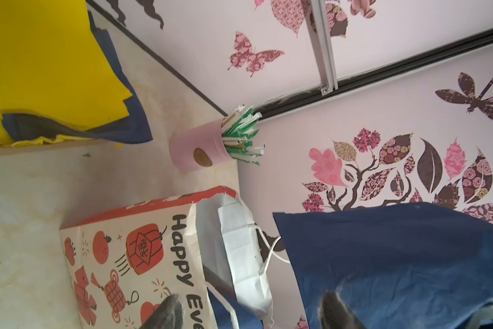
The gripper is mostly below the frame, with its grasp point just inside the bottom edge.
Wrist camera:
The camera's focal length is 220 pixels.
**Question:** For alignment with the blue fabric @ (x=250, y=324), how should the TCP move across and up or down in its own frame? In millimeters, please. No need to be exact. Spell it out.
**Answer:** Right by two millimetres / down by two hundred twelve millimetres.

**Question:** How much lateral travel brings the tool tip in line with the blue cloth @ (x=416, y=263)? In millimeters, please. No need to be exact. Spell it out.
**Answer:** Right by one hundred thirty-one millimetres.

